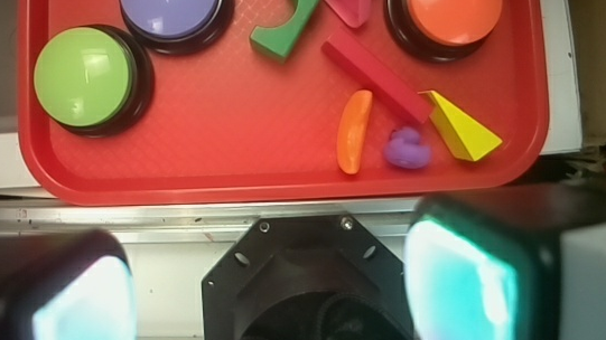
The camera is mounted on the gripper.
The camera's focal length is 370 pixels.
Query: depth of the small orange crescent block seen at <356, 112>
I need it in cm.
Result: 27.1 centimetres
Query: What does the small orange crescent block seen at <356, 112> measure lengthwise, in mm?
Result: 61 millimetres
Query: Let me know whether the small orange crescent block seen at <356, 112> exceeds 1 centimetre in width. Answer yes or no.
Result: yes
